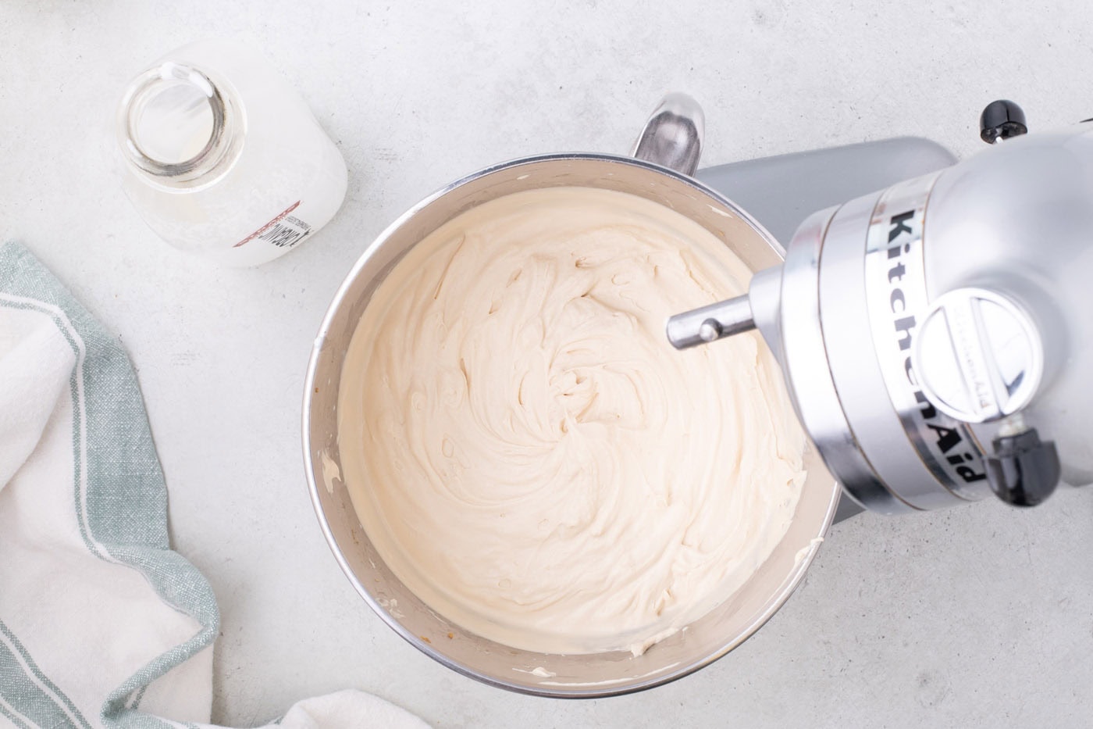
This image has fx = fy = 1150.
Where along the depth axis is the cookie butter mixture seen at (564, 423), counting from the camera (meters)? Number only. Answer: 0.550
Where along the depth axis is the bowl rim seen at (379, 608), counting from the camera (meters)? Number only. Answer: 0.484
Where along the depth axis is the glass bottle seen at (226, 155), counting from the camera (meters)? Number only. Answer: 0.511
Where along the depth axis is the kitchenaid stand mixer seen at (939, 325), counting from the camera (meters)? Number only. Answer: 0.341
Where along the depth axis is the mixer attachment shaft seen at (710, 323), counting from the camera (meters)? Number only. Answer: 0.396
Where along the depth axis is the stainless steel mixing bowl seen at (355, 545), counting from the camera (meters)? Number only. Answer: 0.525
